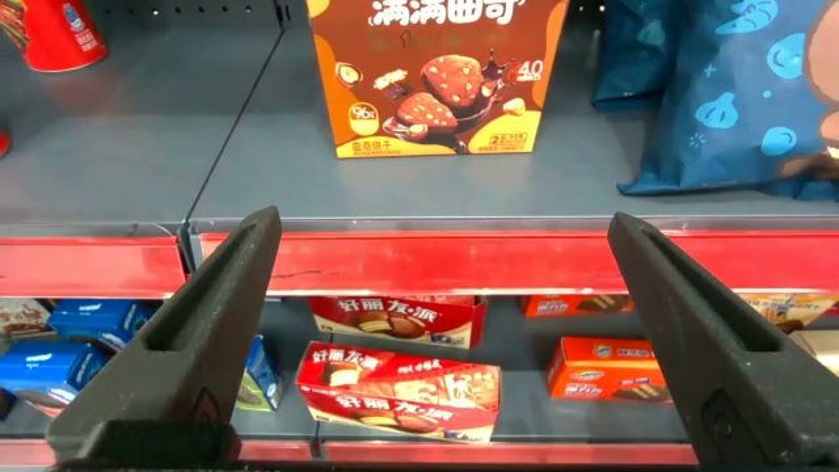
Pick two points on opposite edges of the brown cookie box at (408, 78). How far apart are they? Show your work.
Actual size ≈ 13.3 cm
Edge pixels: (323, 78), (549, 78)
Size in the image = 549 - 323 = 226 px
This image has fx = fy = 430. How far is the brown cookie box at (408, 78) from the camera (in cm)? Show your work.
Distance = focal length · actual size / size in the image = 430 · 13.3 / 226 = 25.3 cm
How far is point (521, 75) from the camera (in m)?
0.252
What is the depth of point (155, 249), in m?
0.252
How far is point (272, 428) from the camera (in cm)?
56.2
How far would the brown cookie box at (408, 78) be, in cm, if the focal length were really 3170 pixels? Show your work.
Distance = focal length · actual size / size in the image = 3170 · 13.3 / 226 = 186.6 cm
